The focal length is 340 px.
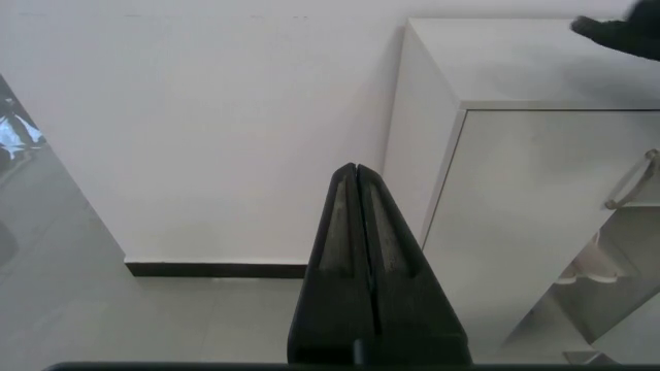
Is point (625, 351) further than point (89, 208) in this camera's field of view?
No

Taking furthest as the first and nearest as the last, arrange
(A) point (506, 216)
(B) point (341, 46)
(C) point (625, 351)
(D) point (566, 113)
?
(C) point (625, 351) → (B) point (341, 46) → (A) point (506, 216) → (D) point (566, 113)

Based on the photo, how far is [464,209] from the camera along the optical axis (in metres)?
0.45

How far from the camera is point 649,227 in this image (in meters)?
0.72

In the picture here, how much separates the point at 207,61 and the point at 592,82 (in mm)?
609

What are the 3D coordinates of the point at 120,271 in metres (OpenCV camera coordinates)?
(-0.726, 0.286, 1.162)

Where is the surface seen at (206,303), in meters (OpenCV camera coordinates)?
(-0.393, 0.369, 1.083)

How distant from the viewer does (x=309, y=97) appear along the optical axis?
2.298 ft

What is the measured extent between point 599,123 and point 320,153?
54.0 centimetres

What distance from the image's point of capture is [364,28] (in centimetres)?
60.6

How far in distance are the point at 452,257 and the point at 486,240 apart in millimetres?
57

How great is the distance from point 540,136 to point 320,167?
20.72 inches

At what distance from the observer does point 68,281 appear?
1.13 meters

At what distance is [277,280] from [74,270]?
716 mm

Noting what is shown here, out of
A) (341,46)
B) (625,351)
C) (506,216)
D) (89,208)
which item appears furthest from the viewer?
(89,208)

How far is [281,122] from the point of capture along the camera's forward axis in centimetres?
73.9

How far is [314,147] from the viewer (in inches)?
31.06

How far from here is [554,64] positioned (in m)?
0.41

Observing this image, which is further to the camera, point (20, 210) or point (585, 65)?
point (20, 210)

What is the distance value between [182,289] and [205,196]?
0.42 meters

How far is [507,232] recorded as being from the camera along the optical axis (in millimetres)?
497

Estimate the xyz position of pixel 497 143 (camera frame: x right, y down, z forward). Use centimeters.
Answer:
(19.4, -5.3, 38.2)

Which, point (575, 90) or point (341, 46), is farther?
point (341, 46)
